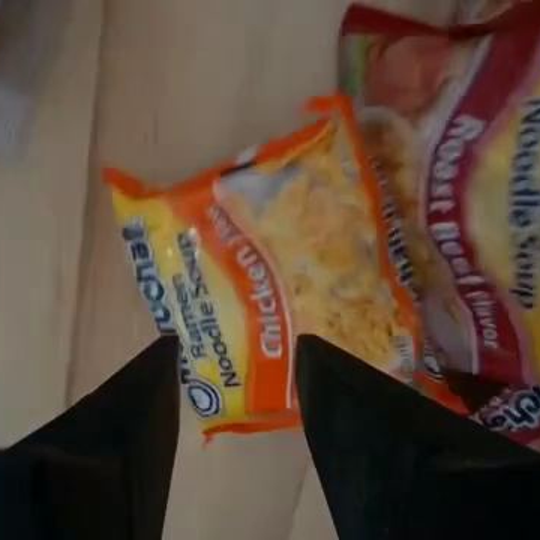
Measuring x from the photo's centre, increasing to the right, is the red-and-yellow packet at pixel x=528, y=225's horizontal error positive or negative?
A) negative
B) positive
B)
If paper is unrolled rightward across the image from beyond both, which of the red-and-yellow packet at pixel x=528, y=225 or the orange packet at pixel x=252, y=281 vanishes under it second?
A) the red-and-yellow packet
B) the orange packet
A)
